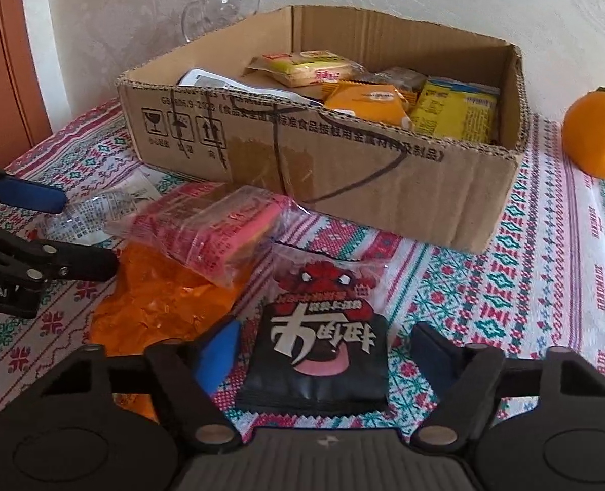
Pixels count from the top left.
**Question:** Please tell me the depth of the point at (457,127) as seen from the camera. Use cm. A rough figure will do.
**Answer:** 24 cm

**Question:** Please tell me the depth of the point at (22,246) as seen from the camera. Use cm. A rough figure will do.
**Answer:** 13 cm

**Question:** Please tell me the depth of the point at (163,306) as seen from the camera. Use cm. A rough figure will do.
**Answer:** 15 cm

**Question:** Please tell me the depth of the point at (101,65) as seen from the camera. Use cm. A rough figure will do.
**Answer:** 66 cm

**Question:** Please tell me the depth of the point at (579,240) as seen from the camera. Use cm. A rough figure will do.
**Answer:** 21 cm

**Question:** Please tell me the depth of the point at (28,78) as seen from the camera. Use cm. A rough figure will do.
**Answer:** 66 cm

